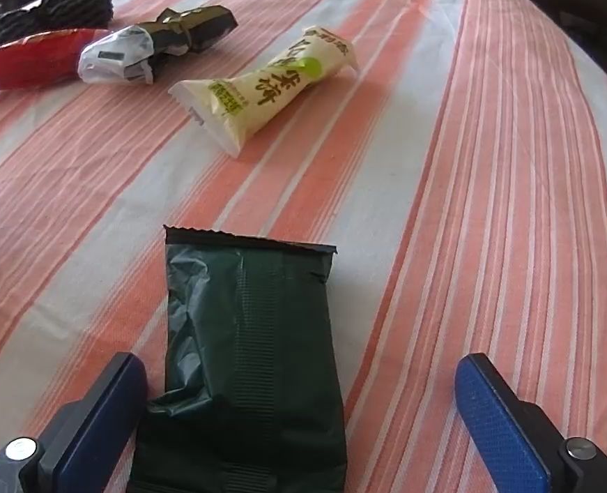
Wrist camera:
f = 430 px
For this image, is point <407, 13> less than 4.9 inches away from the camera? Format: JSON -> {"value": false}
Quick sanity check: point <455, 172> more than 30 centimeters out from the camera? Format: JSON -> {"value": false}
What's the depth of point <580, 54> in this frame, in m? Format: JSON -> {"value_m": 0.242}
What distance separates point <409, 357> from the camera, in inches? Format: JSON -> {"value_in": 4.7}
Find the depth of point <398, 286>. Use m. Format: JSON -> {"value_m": 0.135}
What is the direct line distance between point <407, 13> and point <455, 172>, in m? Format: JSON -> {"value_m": 0.178}
